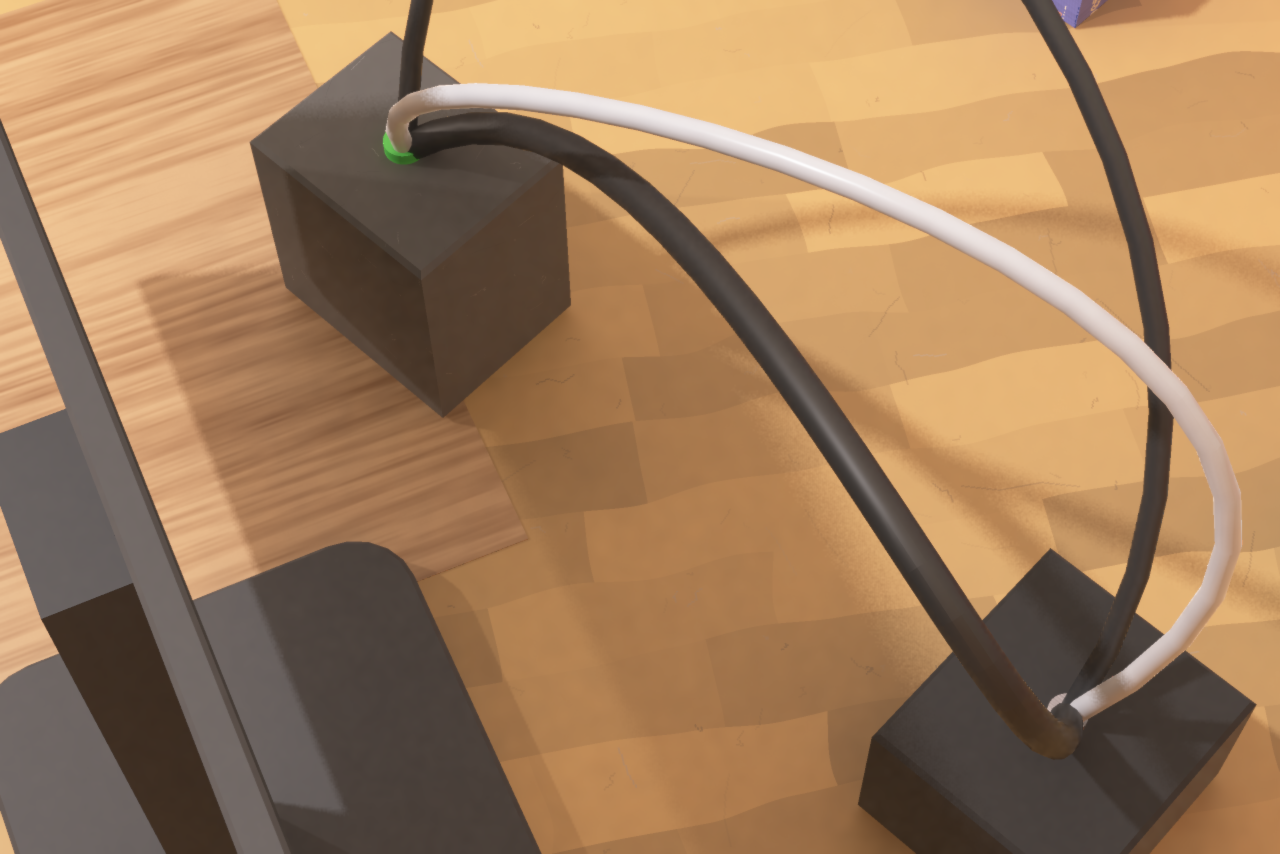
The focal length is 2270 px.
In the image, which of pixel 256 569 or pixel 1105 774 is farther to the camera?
pixel 256 569

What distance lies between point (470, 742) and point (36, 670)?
0.164 metres

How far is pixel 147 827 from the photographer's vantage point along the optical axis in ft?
2.653

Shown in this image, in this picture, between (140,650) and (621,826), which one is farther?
(621,826)

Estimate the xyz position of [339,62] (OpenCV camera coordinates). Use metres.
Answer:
(-0.132, -0.161, 1.001)

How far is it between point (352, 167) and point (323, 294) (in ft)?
0.262

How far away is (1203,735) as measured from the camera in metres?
0.764

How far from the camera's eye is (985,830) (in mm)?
749

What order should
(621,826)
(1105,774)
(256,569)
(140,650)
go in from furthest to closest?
(256,569) → (621,826) → (1105,774) → (140,650)

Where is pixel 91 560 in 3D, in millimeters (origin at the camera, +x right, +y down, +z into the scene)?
(-135, 33, 560)

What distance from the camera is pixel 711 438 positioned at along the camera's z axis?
90.1cm

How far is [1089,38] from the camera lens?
3.297ft

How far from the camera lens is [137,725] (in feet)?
2.025

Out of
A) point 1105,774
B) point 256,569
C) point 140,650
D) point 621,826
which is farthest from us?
point 256,569

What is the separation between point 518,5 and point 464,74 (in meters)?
0.046

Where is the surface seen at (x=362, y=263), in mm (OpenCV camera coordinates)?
(-104, -61, 853)

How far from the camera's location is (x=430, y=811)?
811mm

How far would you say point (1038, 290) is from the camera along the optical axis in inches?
24.80

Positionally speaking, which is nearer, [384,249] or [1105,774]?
[1105,774]

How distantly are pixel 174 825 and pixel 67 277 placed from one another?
0.335 meters

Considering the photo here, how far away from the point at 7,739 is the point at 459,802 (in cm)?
16.7

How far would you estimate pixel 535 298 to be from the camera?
90.2 cm

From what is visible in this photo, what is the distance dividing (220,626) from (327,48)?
0.946 ft
